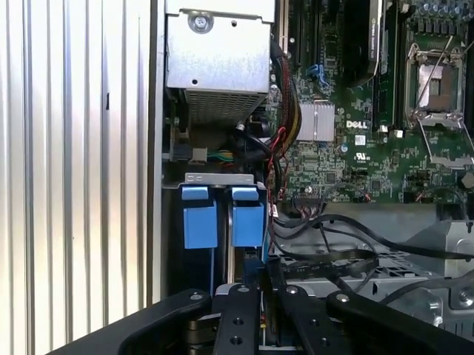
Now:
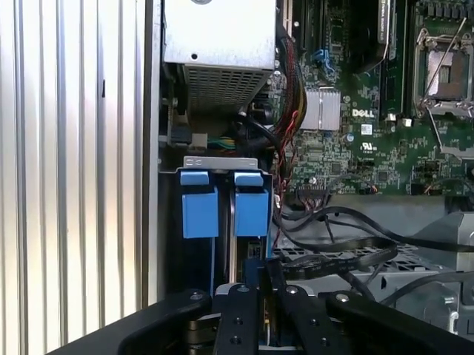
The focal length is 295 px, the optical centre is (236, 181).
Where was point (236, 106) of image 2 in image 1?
[234, 121]
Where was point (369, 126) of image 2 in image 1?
[363, 136]
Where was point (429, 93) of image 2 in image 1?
[420, 105]
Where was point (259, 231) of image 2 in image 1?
[255, 241]
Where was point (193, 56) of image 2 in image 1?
[194, 82]
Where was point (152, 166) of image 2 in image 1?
[155, 182]
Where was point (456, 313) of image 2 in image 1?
[440, 318]
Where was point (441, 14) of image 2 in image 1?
[430, 30]
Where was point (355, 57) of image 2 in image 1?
[347, 72]
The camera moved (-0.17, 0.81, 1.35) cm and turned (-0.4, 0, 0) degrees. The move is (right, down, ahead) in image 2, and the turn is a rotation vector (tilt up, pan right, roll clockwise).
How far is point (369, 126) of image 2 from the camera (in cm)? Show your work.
Same point in image 1: (363, 136)
Lens distortion: small
Without the rotation = (363, 136) rotated by (0.4, 0, 0) degrees = (363, 134)
Disparity in y = 134 - 126 = 8 px, too small to triangulate
Depth by eye ~ 33.0 cm
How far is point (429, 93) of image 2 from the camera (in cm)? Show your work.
Same point in image 1: (420, 105)
Lens distortion: small
Without the rotation = (420, 105) rotated by (0.4, 0, 0) degrees = (420, 103)
Disparity in y = 103 - 93 = 10 px
Pixels from centre = 103 - 181 = -78 px
Depth = (focal length * move down - pixels from centre * move ahead) / disparity = (295 * 0.81 - (-78) * 1.35) / 10 = (238.95 - (-105.3)) / 10 = 344.25 / 10 = 34.4 cm
